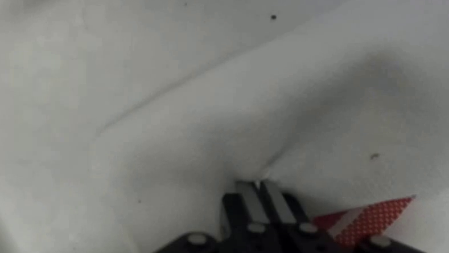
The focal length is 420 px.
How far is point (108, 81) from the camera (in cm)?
16.8
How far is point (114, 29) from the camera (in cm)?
16.5
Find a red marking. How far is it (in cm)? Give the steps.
Location: (379, 215)
Edge pixels: (364, 208), (385, 230)
Size in pixels = sqrt((385 - 364)^2 + (230 - 208)^2) = 30 px
True size ≈ 1.2 cm
Depth = focal length * true size / size in pixels = 420 * 1.2 / 30 = 16.8 cm
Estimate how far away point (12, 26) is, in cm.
16.4
